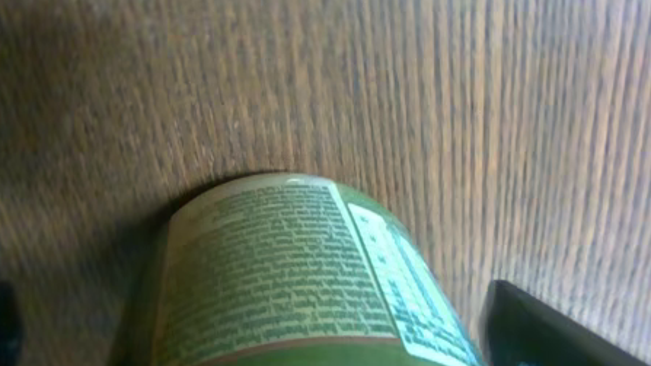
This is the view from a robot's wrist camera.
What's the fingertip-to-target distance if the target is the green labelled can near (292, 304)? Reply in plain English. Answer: Approximately 4 centimetres.
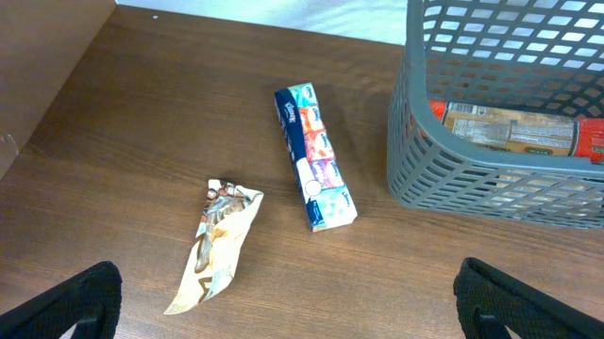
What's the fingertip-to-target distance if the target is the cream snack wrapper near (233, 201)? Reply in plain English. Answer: Approximately 40 centimetres.
